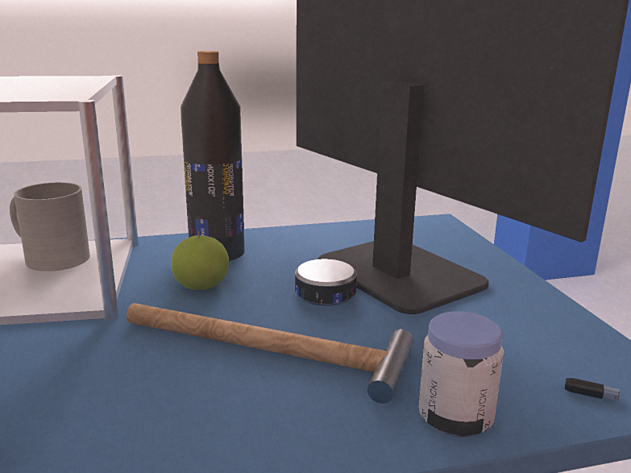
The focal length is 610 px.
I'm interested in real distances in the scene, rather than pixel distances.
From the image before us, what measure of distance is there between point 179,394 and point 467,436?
0.288 metres

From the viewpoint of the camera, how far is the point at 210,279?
83.0 centimetres

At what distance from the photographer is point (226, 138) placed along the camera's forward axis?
892mm

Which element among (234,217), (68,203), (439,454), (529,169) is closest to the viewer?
(439,454)

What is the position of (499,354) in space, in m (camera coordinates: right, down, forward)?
(0.167, 0.107, 0.557)

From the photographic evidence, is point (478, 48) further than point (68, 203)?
No

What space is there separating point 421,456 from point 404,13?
55.0 cm

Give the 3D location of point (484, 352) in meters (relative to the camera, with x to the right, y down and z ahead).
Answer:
(0.149, 0.102, 0.541)

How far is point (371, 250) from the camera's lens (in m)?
0.981

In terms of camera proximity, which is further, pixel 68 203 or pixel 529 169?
pixel 68 203

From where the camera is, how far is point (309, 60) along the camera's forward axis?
3.273 feet

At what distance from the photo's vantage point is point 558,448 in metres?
0.562

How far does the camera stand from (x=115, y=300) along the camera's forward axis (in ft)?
2.525

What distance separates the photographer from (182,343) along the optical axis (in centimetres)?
72.4

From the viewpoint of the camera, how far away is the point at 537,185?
2.251 ft

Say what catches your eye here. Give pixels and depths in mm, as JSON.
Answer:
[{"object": "can", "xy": [325, 282], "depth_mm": 807}, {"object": "mug", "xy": [51, 226], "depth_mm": 863}, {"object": "hammer", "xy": [290, 344], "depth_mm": 688}, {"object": "monitor", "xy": [458, 115], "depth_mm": 761}]

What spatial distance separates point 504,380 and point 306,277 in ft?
0.935

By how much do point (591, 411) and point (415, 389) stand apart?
6.86 inches
